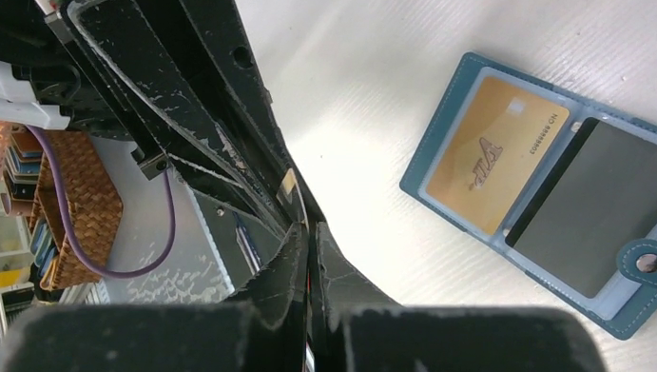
Looking through the camera, the point at column 86, row 295 is about 76.6 centimetres away.
The actual distance between the point at column 509, row 131 and the point at column 634, row 196 is close to 7.1 centimetres.
Looking at the point at column 509, row 131 and the point at column 634, row 196, the camera sits closer to the point at column 634, row 196.
The point at column 361, row 88 is at a depth of 33.0 centimetres.
The image puts the point at column 498, row 114 at a depth of 25.2 centimetres.
Along the camera's viewing axis, the point at column 344, row 105 is 34.2 centimetres out.
The distance from the camera to the point at column 476, row 84 comes out to 26.1 centimetres.
